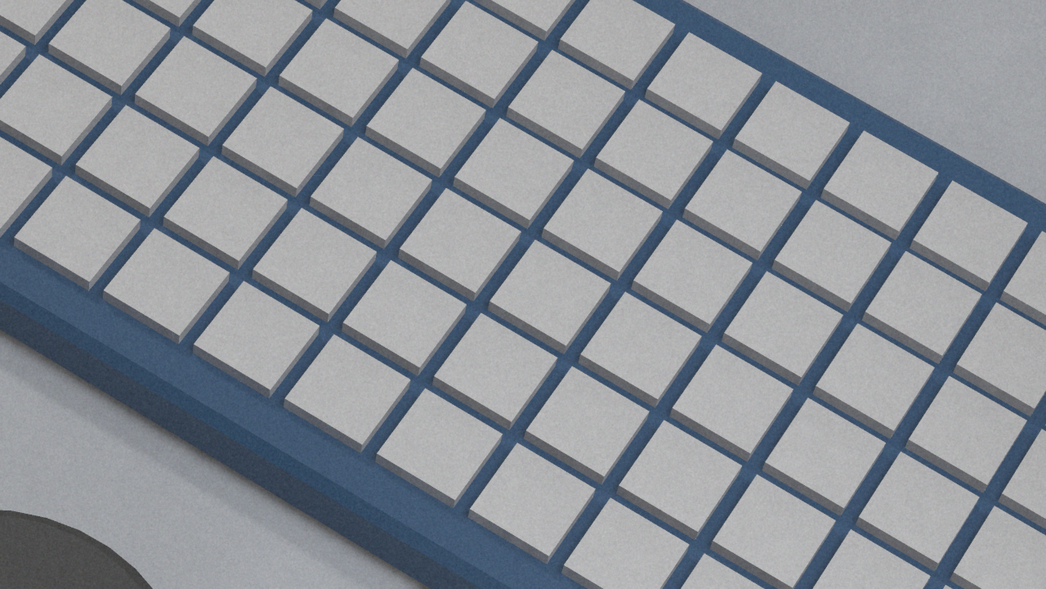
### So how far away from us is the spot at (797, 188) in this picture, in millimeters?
Somewhere near 693 mm.

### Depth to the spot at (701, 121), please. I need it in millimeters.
Around 695 mm.

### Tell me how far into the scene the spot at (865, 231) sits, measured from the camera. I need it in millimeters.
Somewhere near 686 mm.

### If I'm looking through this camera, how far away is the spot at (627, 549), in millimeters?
645 mm from the camera.

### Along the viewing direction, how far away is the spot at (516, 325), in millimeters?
It's roughly 669 mm from the lens.

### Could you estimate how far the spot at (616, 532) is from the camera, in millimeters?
It's 646 mm away.

